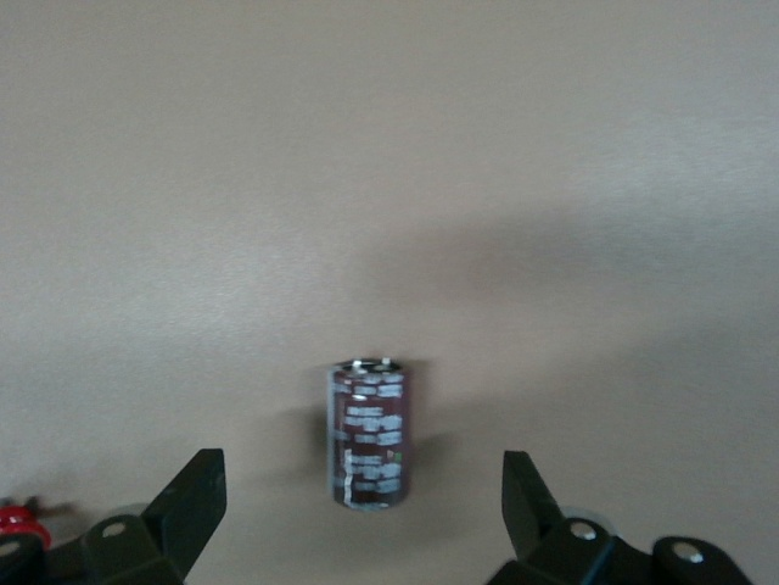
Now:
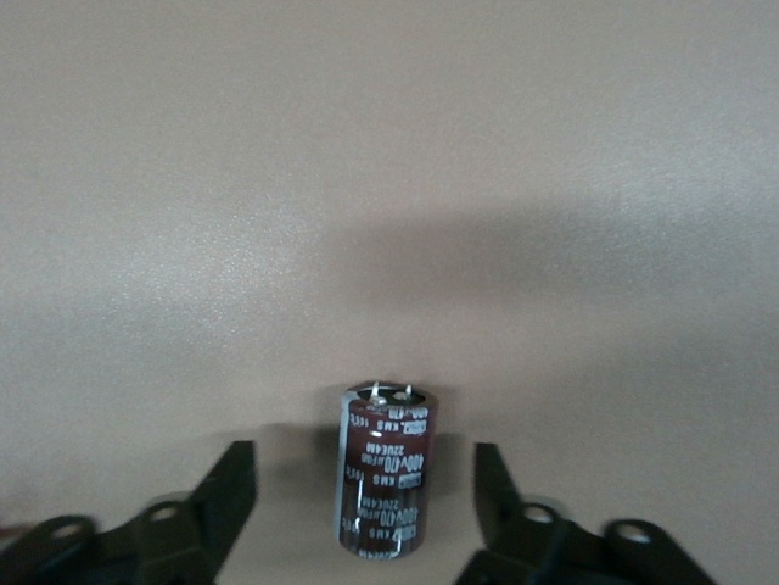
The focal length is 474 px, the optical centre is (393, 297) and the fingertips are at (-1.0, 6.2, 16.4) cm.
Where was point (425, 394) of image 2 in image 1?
[404, 366]
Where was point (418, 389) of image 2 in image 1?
[397, 362]
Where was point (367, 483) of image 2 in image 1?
[350, 442]
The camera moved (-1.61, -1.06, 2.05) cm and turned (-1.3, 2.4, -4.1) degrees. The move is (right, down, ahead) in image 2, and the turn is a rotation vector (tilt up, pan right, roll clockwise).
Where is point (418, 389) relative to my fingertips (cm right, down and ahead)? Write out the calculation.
In image 1: (397, 362)
Lens distortion: small
Corrected for the turn = (397, 362) rotated by (1.3, -2.4, 4.1) degrees = (373, 351)
Parallax in x = 373 - 418 = -45 px
Pixels from centre = 373 - 393 = -20 px
Depth = (focal length * move right - pixels from centre * move ahead) / parallax = (474 * (-1.61) - (-20) * 2.05) / (-45) = (-763.14 - (-41)) / (-45) = -722.14 / (-45) = 16.0 cm
Right of the camera = (x - centre x) * depth / focal length = (418 - 393) * 16.0 / 474 = 0.8 cm
Down from the camera = (y - centre y) * depth / focal length = (389 - 297) * 16.0 / 474 = 3.1 cm
Offset = (right, down, depth) - fingertips = (0.8, 3.1, 16.0) - (-1.0, 6.2, 16.4) = (1.8, -3.1, -0.4) cm
Between the fingers? no
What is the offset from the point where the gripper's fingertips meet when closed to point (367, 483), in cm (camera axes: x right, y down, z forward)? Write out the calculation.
In image 1: (350, 442)
Lens distortion: small
Corrected for the turn = (350, 442) rotated by (1.3, -2.4, 4.1) degrees = (320, 427)
Parallax in y = 427 - 483 = -56 px
Pixels from centre = 427 - 297 = 130 px
Depth = (focal length * move down - pixels from centre * move ahead) / parallax = (474 * (-1.06) - 130 * 2.05) / (-56) = (-502.44 - 266.5) / (-56) = -768.94 / (-56) = 13.7 cm
Right of the camera = (x - centre x) * depth / focal length = (367 - 393) * 13.7 / 474 = -0.8 cm
Down from the camera = (y - centre y) * depth / focal length = (483 - 297) * 13.7 / 474 = 5.4 cm
Offset = (right, down, depth) - fingertips = (-0.8, 5.4, 13.7) - (-1.0, 6.2, 16.4) = (0.2, -0.8, -2.7) cm
Between the fingers? maybe
